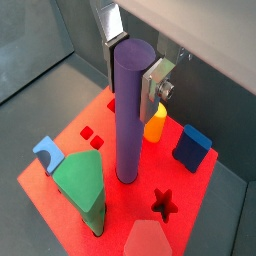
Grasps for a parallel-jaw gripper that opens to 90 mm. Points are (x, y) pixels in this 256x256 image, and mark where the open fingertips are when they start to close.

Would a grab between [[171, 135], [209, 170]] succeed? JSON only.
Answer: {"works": true}

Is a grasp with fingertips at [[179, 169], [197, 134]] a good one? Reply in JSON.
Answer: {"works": true}

